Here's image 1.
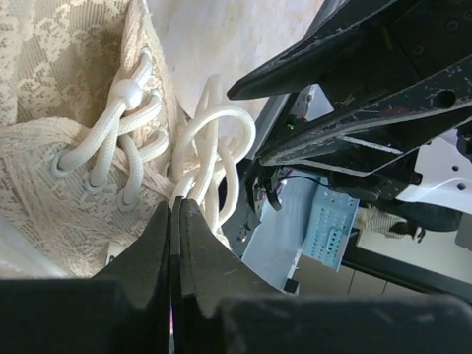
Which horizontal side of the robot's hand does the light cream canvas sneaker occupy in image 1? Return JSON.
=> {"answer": "left"}
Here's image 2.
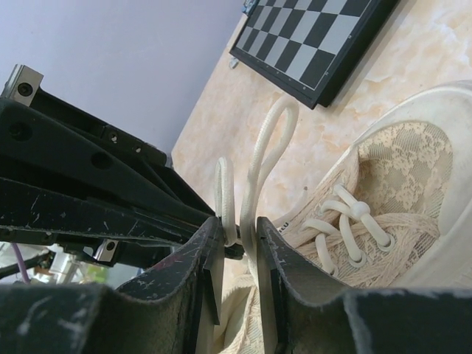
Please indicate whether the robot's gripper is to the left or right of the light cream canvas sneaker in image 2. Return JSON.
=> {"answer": "left"}
